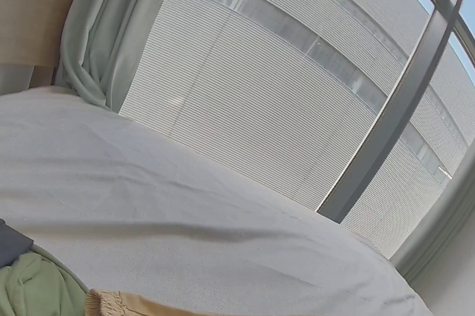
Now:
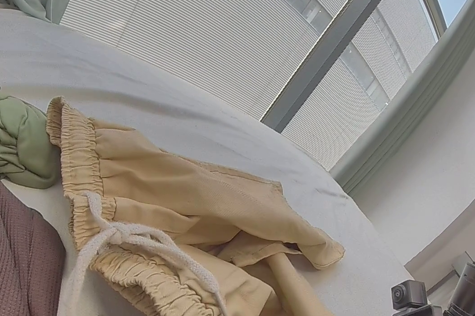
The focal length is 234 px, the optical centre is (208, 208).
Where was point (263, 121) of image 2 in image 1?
[321, 210]
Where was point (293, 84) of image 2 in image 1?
[352, 170]
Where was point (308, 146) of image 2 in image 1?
[368, 233]
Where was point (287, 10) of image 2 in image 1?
[343, 94]
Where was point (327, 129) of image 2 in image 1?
[389, 214]
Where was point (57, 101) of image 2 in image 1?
[95, 301]
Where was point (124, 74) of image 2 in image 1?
[180, 182]
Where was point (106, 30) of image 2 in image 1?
[164, 120]
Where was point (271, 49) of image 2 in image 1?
[329, 135]
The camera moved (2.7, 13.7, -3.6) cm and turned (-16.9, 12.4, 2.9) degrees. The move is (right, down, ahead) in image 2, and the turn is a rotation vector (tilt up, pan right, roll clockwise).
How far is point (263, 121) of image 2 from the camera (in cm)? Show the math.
Same point in image 1: (321, 210)
Lens distortion: too large to triangulate
Estimated depth ~ 145.4 cm
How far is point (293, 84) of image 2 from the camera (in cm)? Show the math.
Same point in image 1: (352, 170)
Lens distortion: too large to triangulate
Estimated depth ~ 129.4 cm
